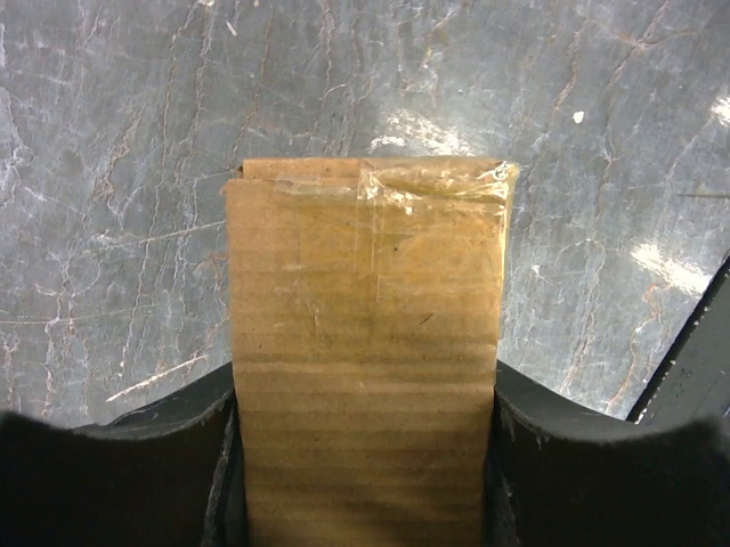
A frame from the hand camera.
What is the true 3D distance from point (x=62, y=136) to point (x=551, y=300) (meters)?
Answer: They're about 0.310 metres apart.
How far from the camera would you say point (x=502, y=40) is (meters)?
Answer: Looks like 0.262 metres.
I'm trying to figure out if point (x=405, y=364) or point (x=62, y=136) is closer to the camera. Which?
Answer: Point (x=405, y=364) is nearer.
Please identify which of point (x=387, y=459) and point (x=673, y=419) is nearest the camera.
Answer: Point (x=673, y=419) is in front.
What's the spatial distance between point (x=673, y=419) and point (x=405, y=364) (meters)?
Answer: About 0.060 metres.
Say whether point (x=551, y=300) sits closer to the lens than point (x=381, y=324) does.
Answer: No.
